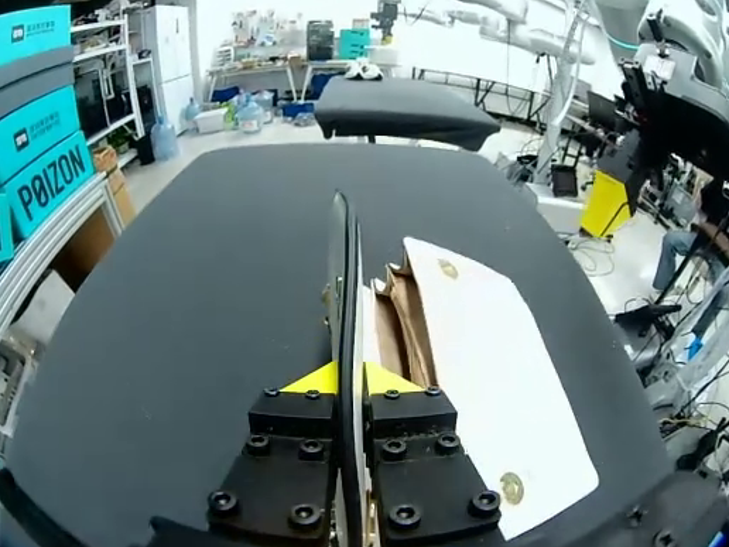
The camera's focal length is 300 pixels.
Prompt: Guess how far the surface at (211,359) is from the lens. Use cm.
Response: 24 cm

Prompt: How distant is the surface at (543,229) from the surface at (498,115)? Use cm.
Response: 495 cm

Prompt: what is distance of the surface at (435,64) to the camera
Use cm.
Response: 368 cm

Prompt: distance from camera to the surface at (349,2)? Use cm.
Response: 306 cm

